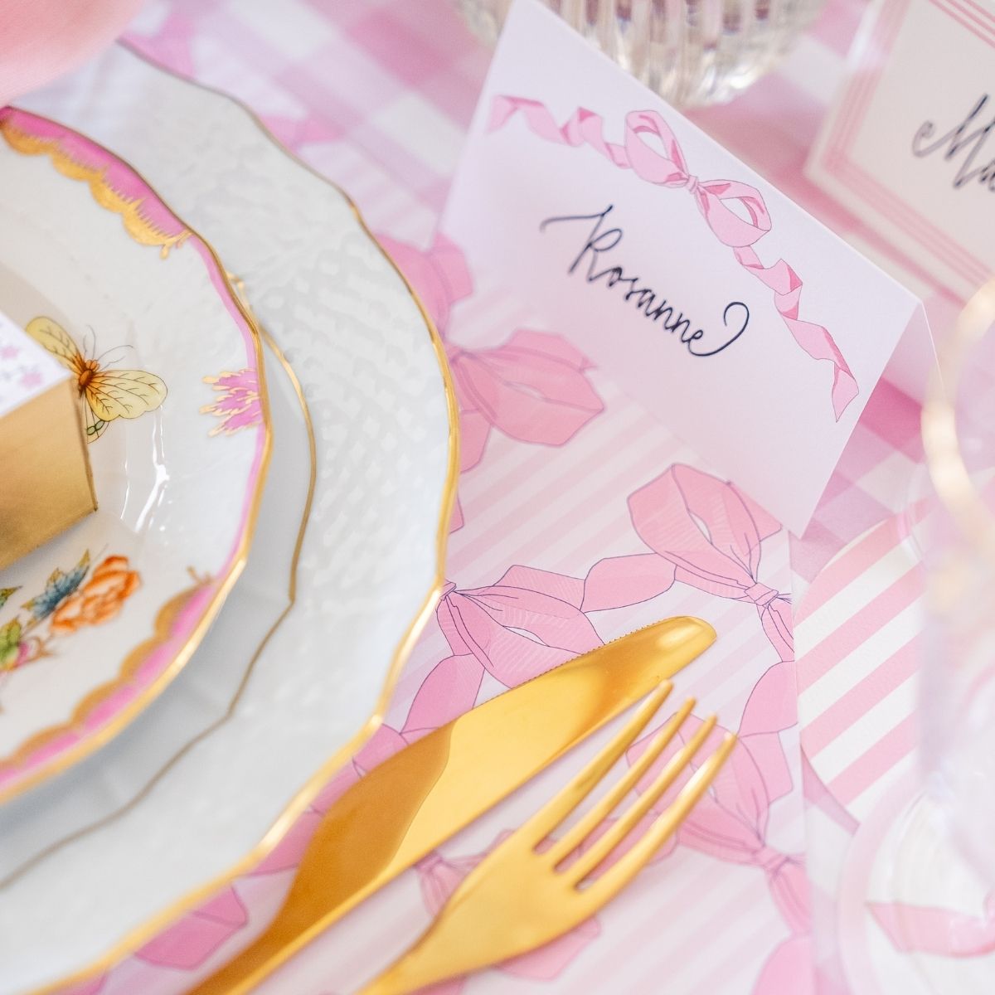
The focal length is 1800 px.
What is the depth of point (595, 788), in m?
0.37
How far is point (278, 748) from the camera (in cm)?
34.4
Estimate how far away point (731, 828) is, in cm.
37.0
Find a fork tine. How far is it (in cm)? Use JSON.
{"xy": [642, 803], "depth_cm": 36.0}
